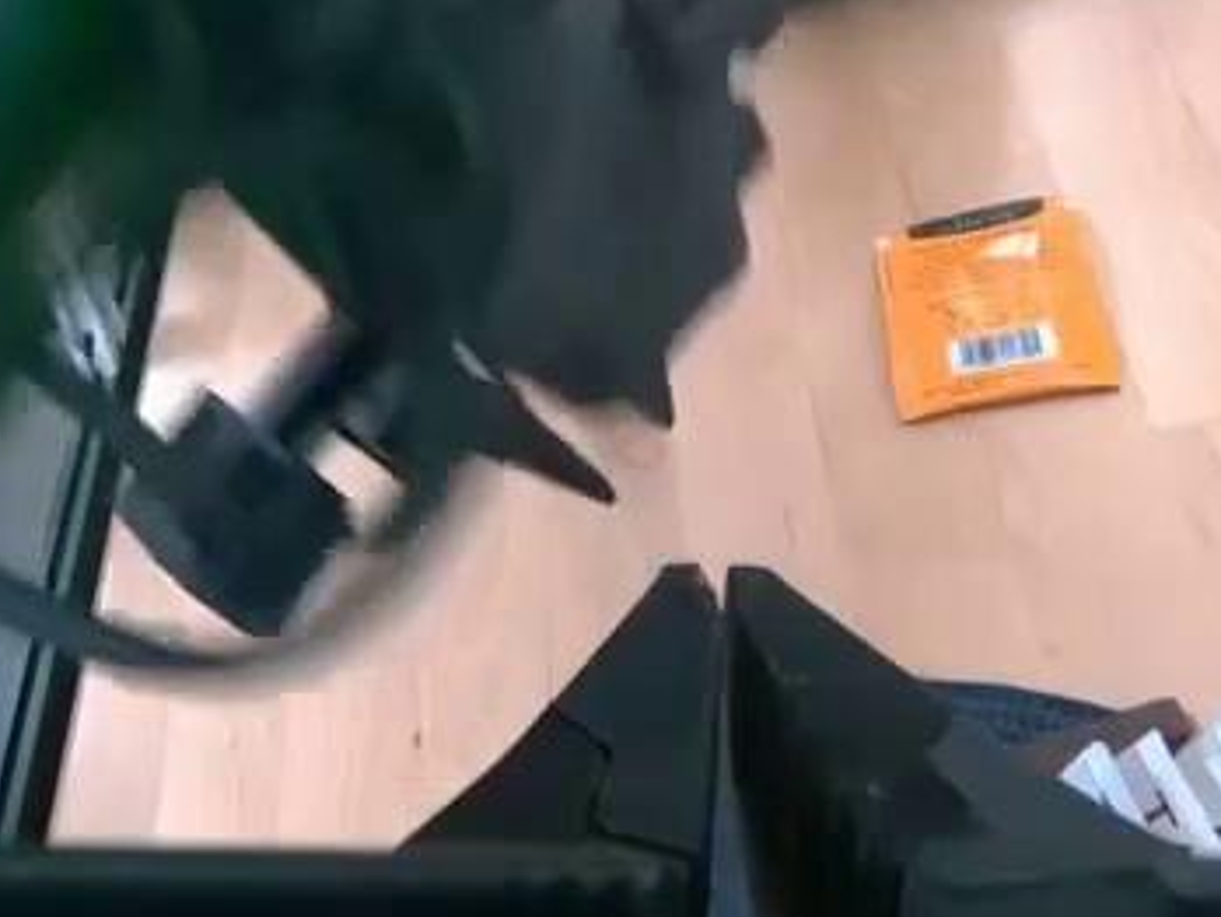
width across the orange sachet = 6.5 centimetres
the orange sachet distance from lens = 36.4 centimetres
